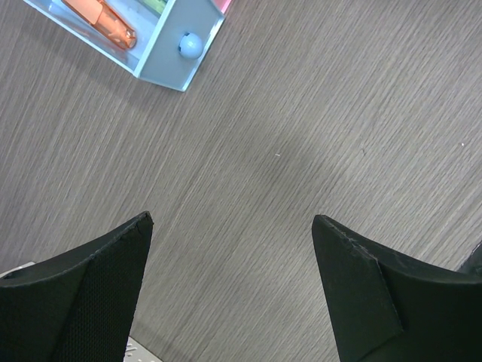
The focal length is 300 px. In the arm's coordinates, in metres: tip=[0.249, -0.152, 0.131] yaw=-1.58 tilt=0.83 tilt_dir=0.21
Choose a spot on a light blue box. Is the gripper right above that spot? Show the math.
Light blue box: pixel (154, 60)
Where the gripper would land: (267, 193)
Gap right in the image ≈ -0.069 m
Gap up in the image ≈ 0.098 m
Image right, in the arm's axes = (cos(yaw), sin(yaw)) = (cos(-1.58), sin(-1.58)) = (-0.009, -1.000)
Image up, in the arm's axes = (-sin(yaw), cos(yaw)) = (1.000, -0.009)
Move = gap right × image right + gap up × image up = -0.069 × (-0.009, -1.000) + 0.098 × (1.000, -0.009) = (0.099, 0.068) m
New position = tip + move = (0.249, -0.152) + (0.099, 0.068) = (0.348, -0.084) m
Distance to move = √(0.099² + 0.068²) = 0.120 m
Lined up (within 0.02 m)? 0.120 ≥ 0.02, so no
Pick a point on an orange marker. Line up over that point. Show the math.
Orange marker: pixel (94, 11)
Where the gripper would land: (267, 193)
Gap right in the image ≈ -0.151 m
Gap up in the image ≈ 0.162 m
Image right, in the arm's axes = (cos(yaw), sin(yaw)) = (cos(-1.58), sin(-1.58)) = (-0.009, -1.000)
Image up, in the arm's axes = (-sin(yaw), cos(yaw)) = (1.000, -0.009)
Move = gap right × image right + gap up × image up = -0.151 × (-0.009, -1.000) + 0.162 × (1.000, -0.009) = (0.163, 0.150) m
New position = tip + move = (0.249, -0.152) + (0.163, 0.150) = (0.412, -0.002) m
Distance to move = √(0.163² + 0.150²) = 0.222 m
Lined up to begin with (within 0.02 m)? 0.222 ≥ 0.02, so no
